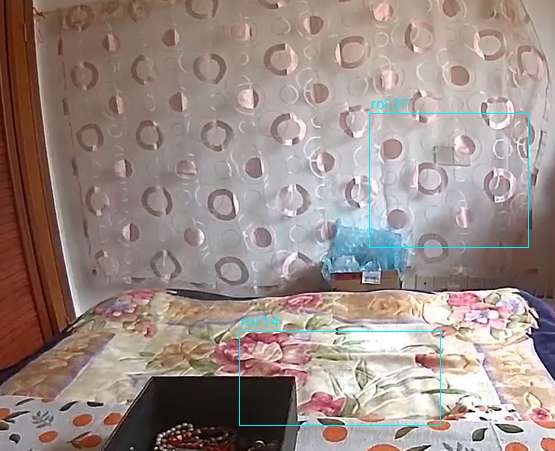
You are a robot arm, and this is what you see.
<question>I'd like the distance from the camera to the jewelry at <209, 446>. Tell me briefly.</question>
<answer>The scene depth at the jewelry at <209, 446> is 1.1 ft.</answer>
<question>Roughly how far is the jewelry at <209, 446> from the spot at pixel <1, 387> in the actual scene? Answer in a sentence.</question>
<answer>As the crow flies, the jewelry at <209, 446> to the spot at pixel <1, 387> is 2.7 ft.</answer>
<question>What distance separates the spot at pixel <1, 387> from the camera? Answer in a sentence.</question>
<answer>In camera coordinates, the spot at pixel <1, 387> has a depth of 3.0 ft.</answer>
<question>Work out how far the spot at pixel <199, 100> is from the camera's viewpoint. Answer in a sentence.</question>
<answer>Relative to the camera, the spot at pixel <199, 100> sits at a depth of 7.0 ft.</answer>
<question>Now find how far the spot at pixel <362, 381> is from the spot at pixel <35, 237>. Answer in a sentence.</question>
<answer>Measured point to point, the spot at pixel <35, 237> and the spot at pixel <362, 381> are 3.5 ft apart.</answer>
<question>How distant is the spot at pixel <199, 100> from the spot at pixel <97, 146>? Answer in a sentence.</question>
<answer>The spot at pixel <97, 146> and the spot at pixel <199, 100> are 1.8 ft apart.</answer>
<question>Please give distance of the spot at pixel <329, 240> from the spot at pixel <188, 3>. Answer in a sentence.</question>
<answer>The direct distance between the spot at pixel <329, 240> and the spot at pixel <188, 3> works out to 4.3 ft.</answer>
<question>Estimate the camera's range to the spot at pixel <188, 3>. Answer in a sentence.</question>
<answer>Measured from the camera, the spot at pixel <188, 3> is 6.7 ft away.</answer>
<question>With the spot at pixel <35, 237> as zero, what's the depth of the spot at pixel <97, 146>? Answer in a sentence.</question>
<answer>How much farther the spot at pixel <97, 146> is than the spot at pixel <35, 237> from the camera: 2.9 ft.</answer>
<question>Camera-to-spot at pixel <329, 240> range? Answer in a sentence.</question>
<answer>The spot at pixel <329, 240> is at a depth of 7.2 ft.</answer>
